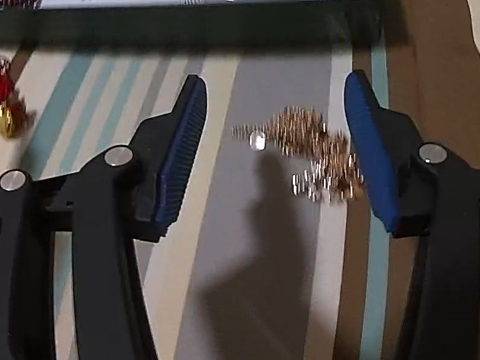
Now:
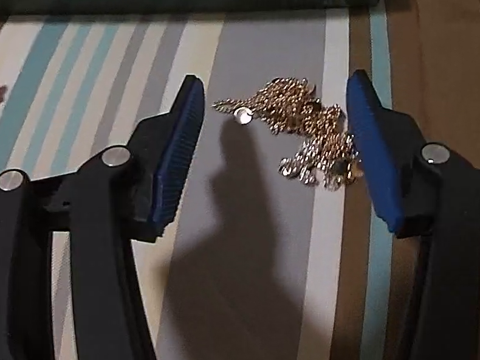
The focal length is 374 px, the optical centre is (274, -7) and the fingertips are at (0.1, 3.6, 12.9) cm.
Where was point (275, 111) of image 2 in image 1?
[286, 136]
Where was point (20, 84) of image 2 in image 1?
[50, 111]
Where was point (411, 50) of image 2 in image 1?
[408, 82]
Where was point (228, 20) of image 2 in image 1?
[244, 56]
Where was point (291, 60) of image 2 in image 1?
[300, 91]
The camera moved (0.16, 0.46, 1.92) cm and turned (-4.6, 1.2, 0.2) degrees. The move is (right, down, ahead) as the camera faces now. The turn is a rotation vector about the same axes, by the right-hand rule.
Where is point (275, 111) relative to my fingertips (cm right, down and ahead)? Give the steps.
Match in image 1: (286, 136)
Lens distortion: small
Corrected for the turn = (286, 136) rotated by (4.6, -1.2, -0.2) degrees = (278, 102)
Parallax in y = 102 - 111 = -9 px, too small to triangulate
Depth ≈ 13.4 cm
Right of the camera ≈ 0.1 cm
Down from the camera ≈ 4.4 cm
From the fingertips = (right, down, depth) - fingertips = (0.1, 4.4, 13.4) - (0.1, 3.6, 12.9) = (0.0, 0.8, 0.5) cm
Would closing now pinch that exact spot? yes
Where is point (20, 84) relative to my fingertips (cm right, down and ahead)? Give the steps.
Match in image 1: (50, 111)
Lens distortion: too large to triangulate
Depth ≈ 15.0 cm
Right of the camera ≈ -12.5 cm
Down from the camera ≈ 4.5 cm
From the fingertips = (right, down, depth) - fingertips = (-12.5, 4.5, 15.0) - (0.1, 3.6, 12.9) = (-12.6, 0.9, 2.1) cm
Would closing now pinch that exact spot? no
